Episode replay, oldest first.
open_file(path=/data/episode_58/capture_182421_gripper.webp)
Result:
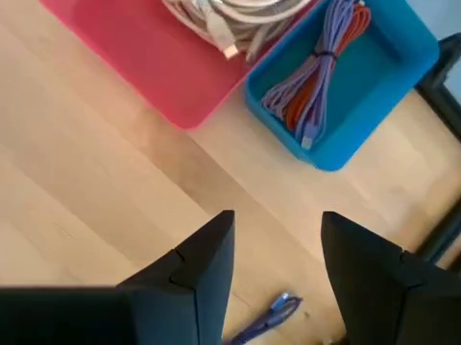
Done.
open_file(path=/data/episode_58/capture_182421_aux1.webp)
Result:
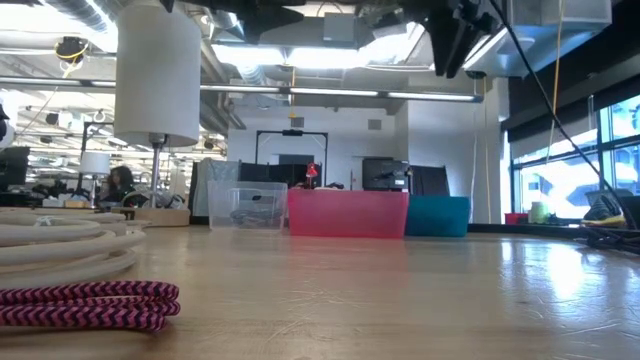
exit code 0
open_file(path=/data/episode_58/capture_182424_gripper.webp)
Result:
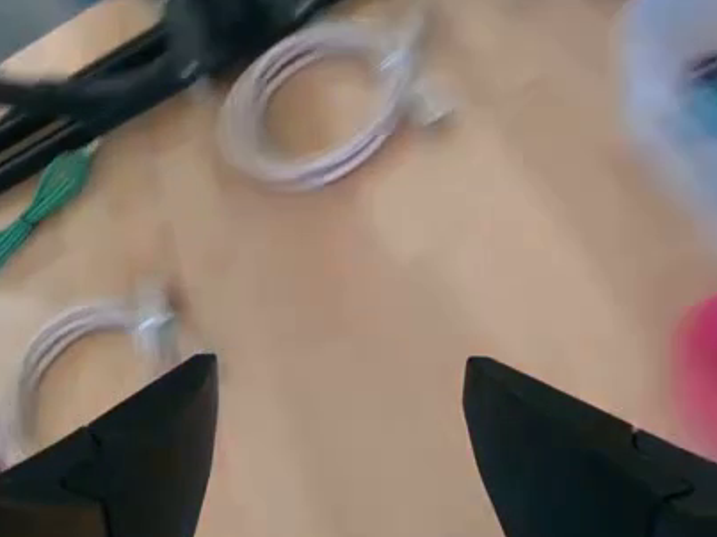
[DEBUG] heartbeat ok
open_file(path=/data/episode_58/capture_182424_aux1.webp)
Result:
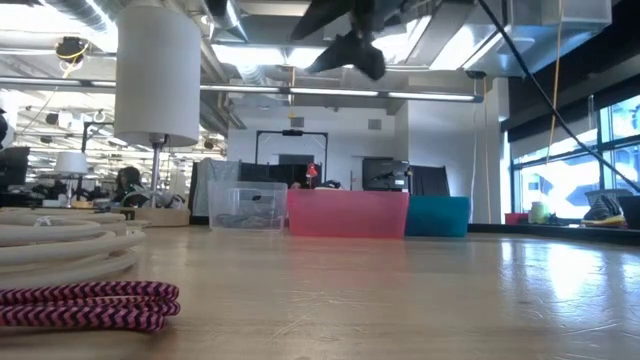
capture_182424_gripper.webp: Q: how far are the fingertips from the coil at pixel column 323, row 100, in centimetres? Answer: 36.2
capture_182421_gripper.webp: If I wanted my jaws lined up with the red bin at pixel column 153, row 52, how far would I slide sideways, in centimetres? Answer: left: 11.5
